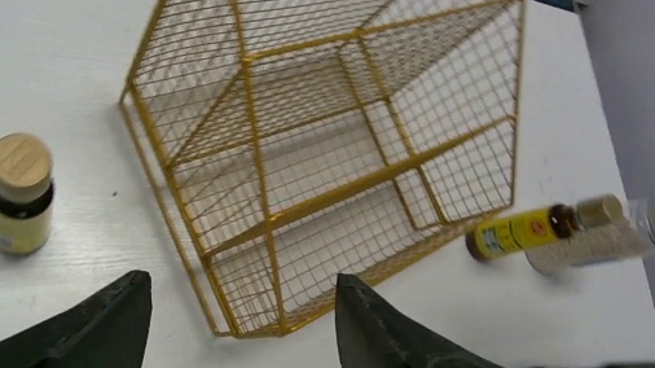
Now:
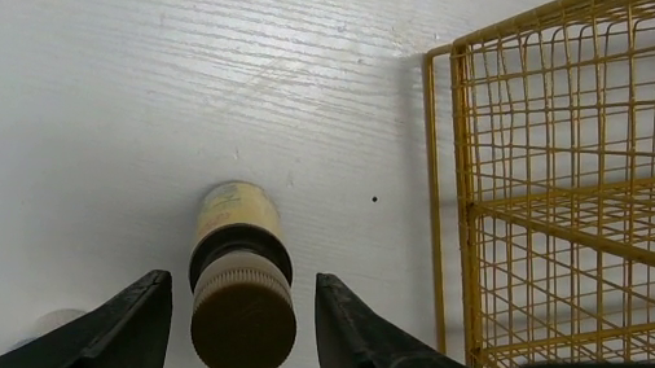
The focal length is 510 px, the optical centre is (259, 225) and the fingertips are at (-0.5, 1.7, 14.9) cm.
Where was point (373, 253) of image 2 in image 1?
[126, 230]
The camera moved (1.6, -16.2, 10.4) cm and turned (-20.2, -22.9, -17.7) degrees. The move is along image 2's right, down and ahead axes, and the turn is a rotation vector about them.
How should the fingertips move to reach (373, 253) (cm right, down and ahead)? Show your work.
In image 1: (126, 230)
Lens distortion: small
With the camera's turn undone = (126, 230) rotated by (20.2, 22.9, 17.7) degrees = (365, 34)
Parallax in y = 34 - 253 = -219 px
Pixels from centre = 34 - 225 = -191 px
Depth = (focal length × move down - pixels from centre × move ahead) / parallax = (510 × (-16.2) - (-191) × 10.4) / (-219) = (-8262 - (-1986.4)) / (-219) = -6275.6 / (-219) = 28.7 cm
Right of the camera = (x - centre x) × depth / focal length = (373 - 259) × 28.7 / 510 = 6.4 cm
Down from the camera = (y - centre y) × depth / focal length = (253 - 225) × 28.7 / 510 = 1.6 cm
From the fingertips = (right, down, depth) - fingertips = (6.4, 1.6, 28.7) - (-0.5, 1.7, 14.9) = (6.9, -0.1, 13.8) cm
Would the fingertips close on that exact spot? no
